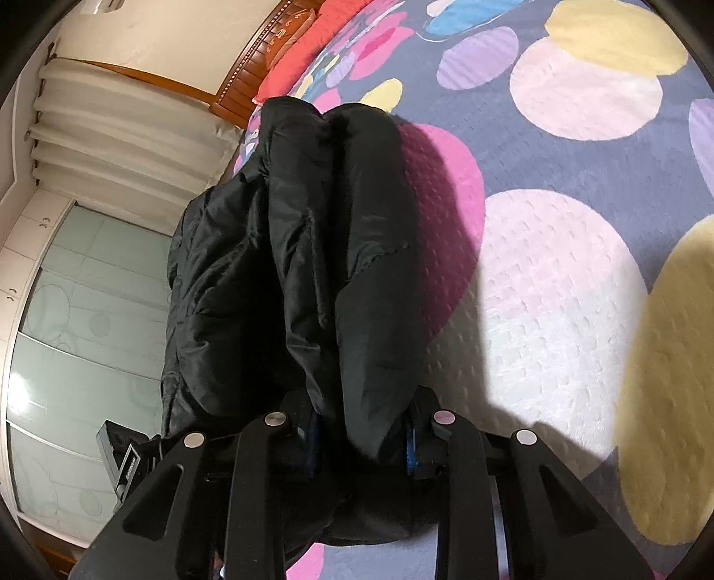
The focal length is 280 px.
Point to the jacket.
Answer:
(313,268)

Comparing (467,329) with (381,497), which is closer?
(381,497)

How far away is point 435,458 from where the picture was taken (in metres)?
0.063

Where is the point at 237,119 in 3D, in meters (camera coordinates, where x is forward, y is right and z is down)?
(1.339, -0.789, -1.150)

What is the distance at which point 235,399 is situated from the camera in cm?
11.3

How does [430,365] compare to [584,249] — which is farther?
[430,365]

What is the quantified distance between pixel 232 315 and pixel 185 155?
2.063m

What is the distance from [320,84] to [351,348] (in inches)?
21.94

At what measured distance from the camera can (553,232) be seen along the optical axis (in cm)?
7.9

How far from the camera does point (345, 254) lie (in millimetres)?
96

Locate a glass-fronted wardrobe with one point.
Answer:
[80,335]

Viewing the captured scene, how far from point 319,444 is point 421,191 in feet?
0.431

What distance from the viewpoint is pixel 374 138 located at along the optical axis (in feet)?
0.394

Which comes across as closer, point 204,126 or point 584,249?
point 584,249

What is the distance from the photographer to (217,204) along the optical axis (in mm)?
137

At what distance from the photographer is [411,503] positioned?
0.074 m

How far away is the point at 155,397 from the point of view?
1.515 metres

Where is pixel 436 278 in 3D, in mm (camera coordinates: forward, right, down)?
(121, 34, -10)

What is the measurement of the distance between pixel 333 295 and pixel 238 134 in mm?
1911

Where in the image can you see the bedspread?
(558, 290)
